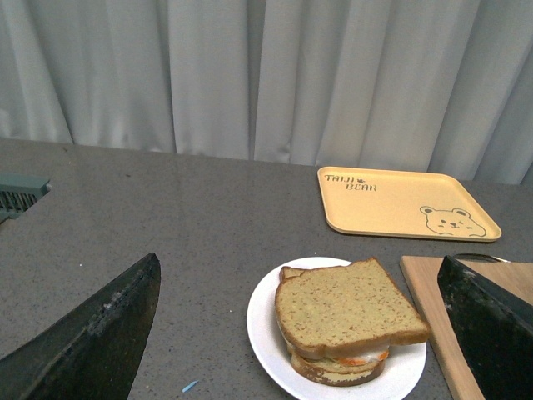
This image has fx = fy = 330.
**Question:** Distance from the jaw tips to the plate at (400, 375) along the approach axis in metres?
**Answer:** 0.123 m

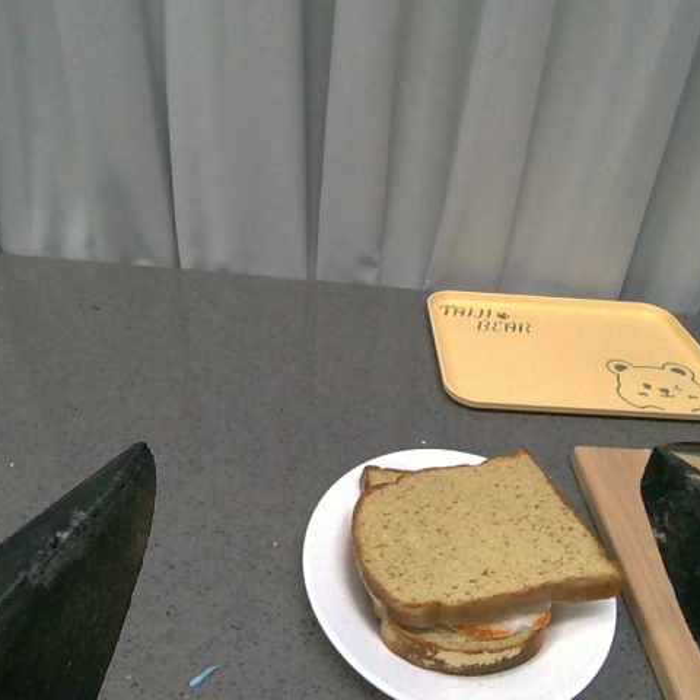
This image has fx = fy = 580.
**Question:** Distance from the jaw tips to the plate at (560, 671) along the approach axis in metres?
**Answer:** 0.114 m

